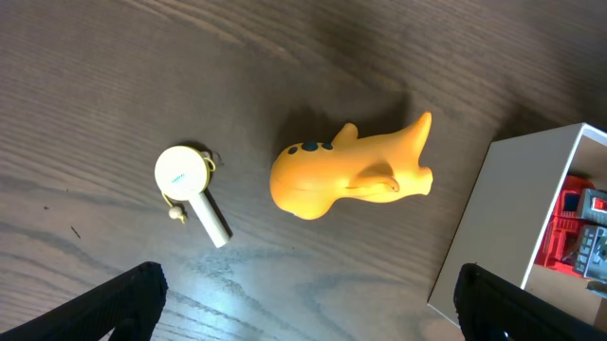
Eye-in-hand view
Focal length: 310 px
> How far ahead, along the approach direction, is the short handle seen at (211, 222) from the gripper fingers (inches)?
6.5 in
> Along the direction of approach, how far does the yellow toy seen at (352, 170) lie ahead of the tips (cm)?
15.1 cm
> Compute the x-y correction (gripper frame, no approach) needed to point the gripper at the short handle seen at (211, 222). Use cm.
left 8.8 cm; down 9.7 cm
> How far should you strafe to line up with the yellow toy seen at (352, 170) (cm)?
right 3.7 cm
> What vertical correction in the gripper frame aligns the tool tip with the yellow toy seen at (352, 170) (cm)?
down 3.6 cm
